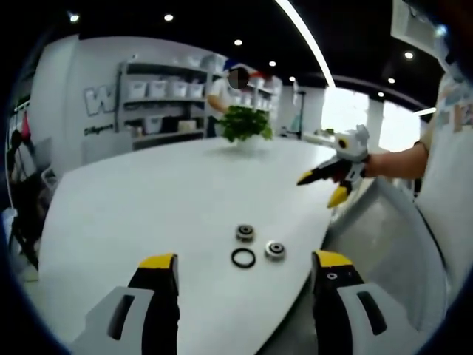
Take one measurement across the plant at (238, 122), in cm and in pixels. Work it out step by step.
True span ≈ 30.1 cm
Edges: (220, 124), (268, 121)
Apparent span = √((268 − 220)² + (124 − 121)²) = 48 px
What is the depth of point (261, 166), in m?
0.776
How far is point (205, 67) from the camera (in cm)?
224.6
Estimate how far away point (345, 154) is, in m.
0.290
